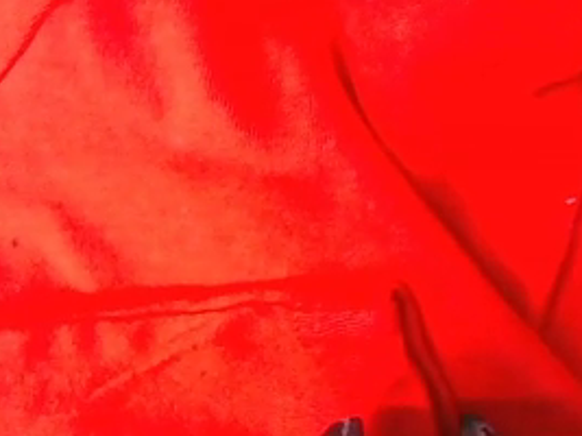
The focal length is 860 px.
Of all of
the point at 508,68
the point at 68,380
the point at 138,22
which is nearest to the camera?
the point at 508,68

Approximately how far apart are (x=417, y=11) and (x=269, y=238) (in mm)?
47

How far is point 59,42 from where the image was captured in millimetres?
164

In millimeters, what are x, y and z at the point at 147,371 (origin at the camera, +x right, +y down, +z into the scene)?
(-28, 30, 171)

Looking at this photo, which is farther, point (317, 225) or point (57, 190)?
point (57, 190)

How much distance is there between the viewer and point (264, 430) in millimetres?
161

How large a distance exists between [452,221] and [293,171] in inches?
1.09

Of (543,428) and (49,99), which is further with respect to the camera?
(49,99)

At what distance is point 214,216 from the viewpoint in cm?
15.9

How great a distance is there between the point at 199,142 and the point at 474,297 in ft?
0.18

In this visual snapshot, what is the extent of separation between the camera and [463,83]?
13.2cm

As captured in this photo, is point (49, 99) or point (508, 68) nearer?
point (508, 68)

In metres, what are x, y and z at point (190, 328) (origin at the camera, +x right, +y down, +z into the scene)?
(-0.019, 0.021, 0.166)

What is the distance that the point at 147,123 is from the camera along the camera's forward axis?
0.16m

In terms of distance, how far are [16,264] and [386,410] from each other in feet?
0.28

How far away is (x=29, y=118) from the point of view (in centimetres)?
17.4

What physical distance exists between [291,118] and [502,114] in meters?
0.04

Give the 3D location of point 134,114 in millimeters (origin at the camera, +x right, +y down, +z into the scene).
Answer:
(-27, -17, 159)

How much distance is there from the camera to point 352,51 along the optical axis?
139 mm

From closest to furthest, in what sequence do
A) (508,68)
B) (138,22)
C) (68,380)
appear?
(508,68), (138,22), (68,380)

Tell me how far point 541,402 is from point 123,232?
0.09 meters

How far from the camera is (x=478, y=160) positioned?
0.13 metres

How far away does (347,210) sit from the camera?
144mm
